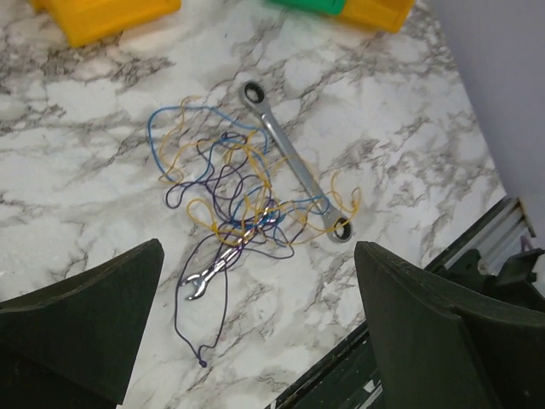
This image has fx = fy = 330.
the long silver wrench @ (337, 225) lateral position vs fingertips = Right 3.5 inches
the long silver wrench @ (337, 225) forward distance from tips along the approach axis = 7.1 inches
